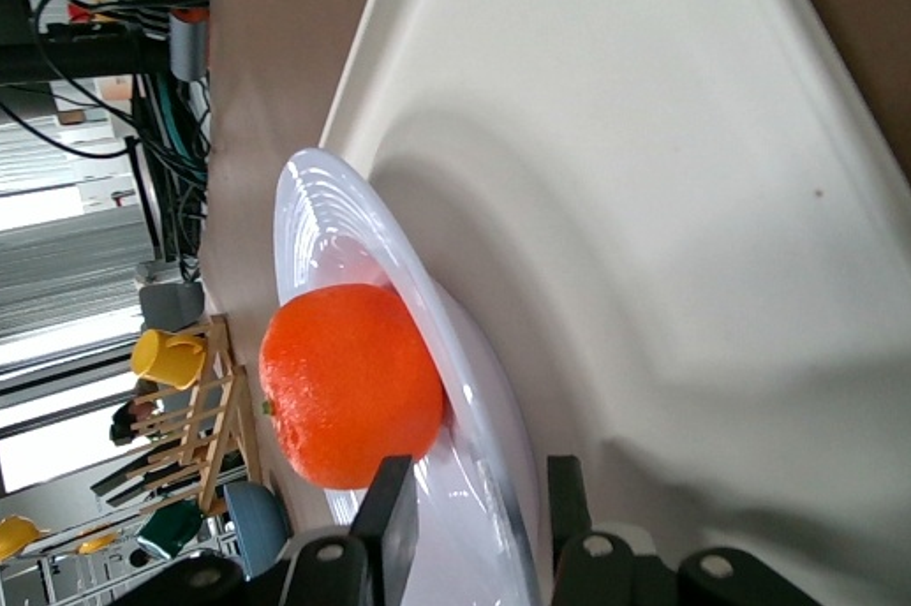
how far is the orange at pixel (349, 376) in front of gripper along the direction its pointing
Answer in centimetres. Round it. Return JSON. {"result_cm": 6}
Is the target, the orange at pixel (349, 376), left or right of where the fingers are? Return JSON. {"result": "left"}
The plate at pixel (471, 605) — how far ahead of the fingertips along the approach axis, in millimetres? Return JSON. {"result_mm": 71}
